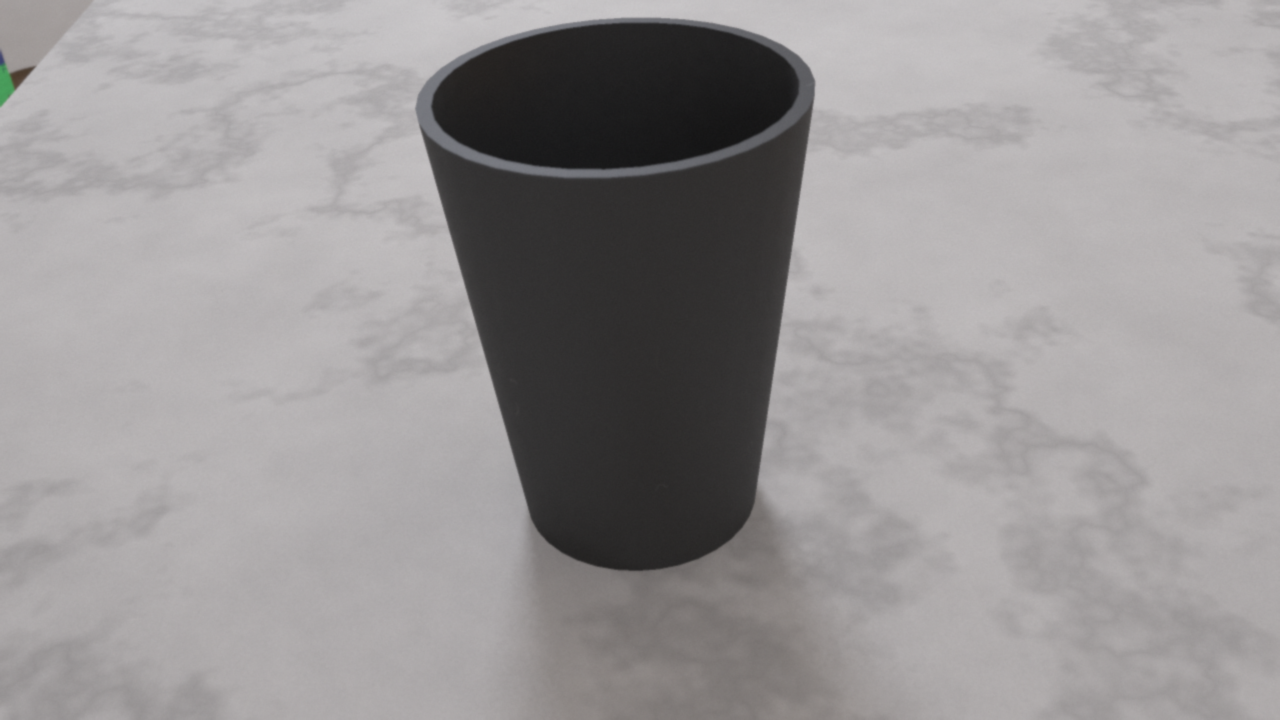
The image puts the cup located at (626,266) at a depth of 23.4 centimeters.
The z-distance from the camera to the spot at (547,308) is 24.4 centimeters.
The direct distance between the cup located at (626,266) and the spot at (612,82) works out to 7.0 centimeters.
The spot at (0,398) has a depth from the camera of 35.6 centimeters.
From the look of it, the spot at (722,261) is 24.0 centimeters from the camera.
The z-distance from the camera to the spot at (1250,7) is 54.6 centimeters.
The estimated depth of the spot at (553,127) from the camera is 29.0 centimeters.
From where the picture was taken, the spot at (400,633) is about 27.7 centimeters away.
